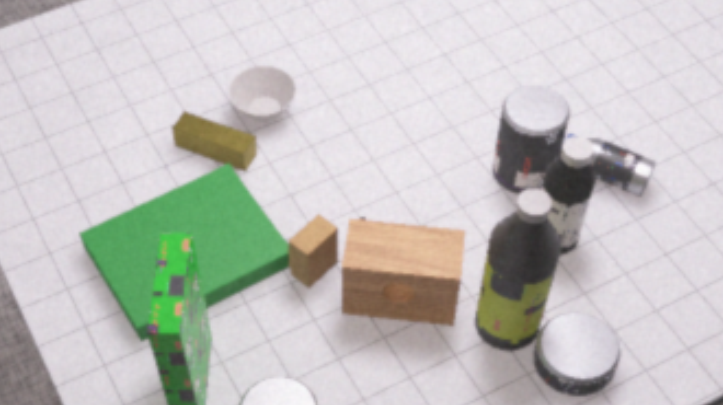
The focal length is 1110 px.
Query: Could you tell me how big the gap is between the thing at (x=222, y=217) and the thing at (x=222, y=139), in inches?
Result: Approx. 0.6 inches
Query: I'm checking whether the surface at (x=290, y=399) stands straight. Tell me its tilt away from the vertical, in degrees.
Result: Approx. 90 degrees
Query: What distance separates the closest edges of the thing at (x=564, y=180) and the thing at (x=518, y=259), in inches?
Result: Approx. 2.7 inches
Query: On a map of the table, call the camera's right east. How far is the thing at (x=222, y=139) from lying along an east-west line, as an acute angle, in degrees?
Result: Approx. 24 degrees
